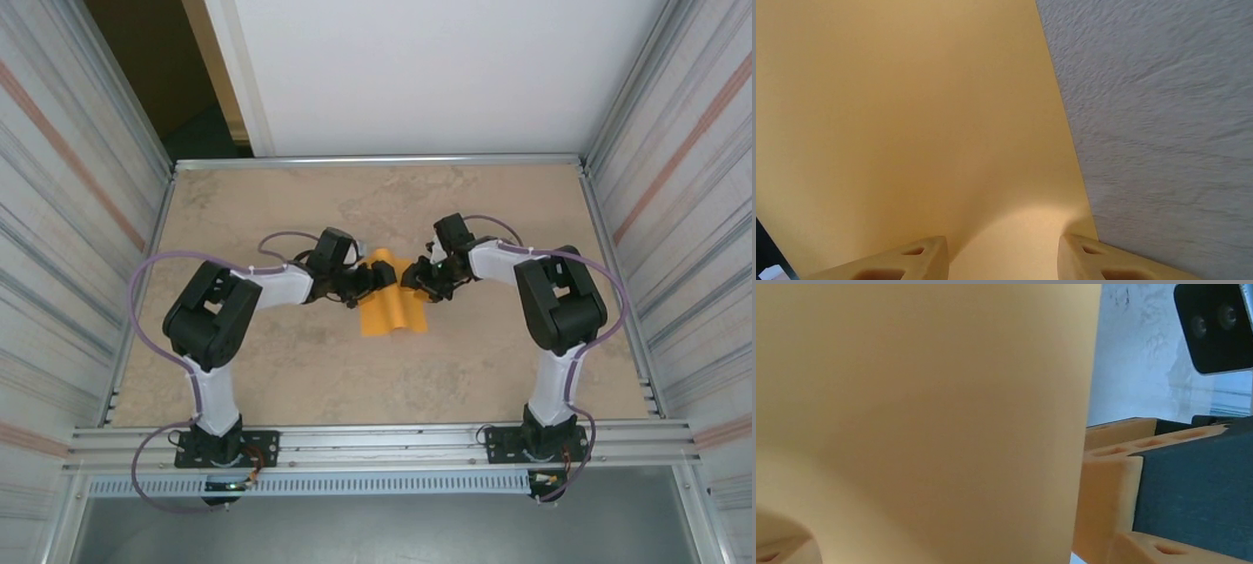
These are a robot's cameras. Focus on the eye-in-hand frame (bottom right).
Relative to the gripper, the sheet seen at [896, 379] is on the left.
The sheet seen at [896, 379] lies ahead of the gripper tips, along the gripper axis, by 15 millimeters.
